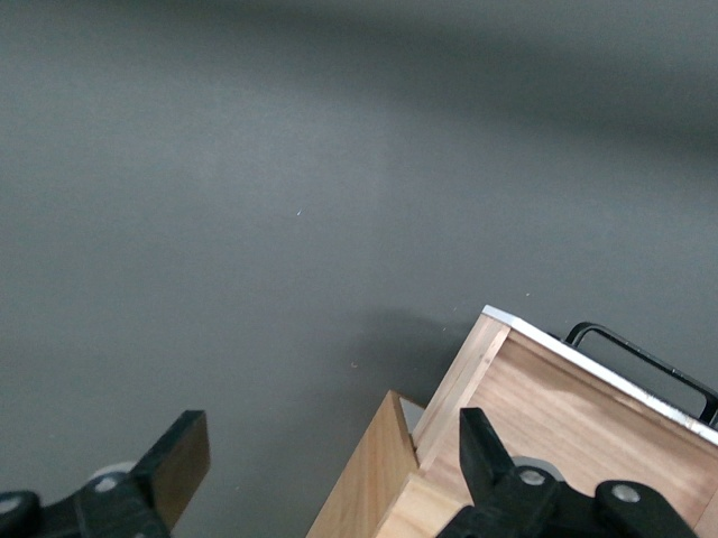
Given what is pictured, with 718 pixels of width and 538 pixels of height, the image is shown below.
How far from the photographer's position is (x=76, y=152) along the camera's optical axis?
1.714 feet

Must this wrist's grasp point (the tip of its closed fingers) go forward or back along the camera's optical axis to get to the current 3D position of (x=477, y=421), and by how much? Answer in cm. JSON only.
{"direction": "back", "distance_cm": 2.9}

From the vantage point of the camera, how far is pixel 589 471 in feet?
1.425

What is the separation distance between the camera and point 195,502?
56.7 centimetres

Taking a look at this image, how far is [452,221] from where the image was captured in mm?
538

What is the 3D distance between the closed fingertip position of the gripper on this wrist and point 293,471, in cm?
45.3

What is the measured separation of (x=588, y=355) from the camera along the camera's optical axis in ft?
1.828

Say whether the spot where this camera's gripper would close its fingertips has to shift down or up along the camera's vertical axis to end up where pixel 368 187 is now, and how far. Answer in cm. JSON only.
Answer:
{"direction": "up", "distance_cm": 16.8}

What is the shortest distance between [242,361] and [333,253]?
179mm

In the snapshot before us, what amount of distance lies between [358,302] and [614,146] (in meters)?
0.370

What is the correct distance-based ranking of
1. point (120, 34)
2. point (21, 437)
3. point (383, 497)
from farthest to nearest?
point (21, 437) > point (120, 34) > point (383, 497)

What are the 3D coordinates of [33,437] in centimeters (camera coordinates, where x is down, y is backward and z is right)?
(21.1, -55.5, -42.4)

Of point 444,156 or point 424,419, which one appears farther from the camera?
point 444,156

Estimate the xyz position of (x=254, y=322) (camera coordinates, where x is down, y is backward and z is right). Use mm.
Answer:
(61, -546, -136)

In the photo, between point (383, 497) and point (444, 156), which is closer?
point (383, 497)

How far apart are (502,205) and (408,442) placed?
30.2cm

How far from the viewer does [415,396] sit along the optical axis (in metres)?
0.559

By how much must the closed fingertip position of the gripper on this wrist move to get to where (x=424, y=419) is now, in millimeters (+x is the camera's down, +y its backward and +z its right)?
(83, -269, 72)

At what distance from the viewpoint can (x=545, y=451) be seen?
43.2cm

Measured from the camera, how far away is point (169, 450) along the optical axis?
12.4cm

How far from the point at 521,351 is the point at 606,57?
1.244 feet

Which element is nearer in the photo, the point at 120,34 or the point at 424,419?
the point at 424,419

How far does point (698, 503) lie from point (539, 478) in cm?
48.6

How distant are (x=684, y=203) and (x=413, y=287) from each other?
1.170ft

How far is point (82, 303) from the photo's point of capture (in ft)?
1.770

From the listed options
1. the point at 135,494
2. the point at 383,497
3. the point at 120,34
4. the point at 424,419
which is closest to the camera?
the point at 135,494

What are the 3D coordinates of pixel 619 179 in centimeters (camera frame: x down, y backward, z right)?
(-11.7, -53.6, 32.0)
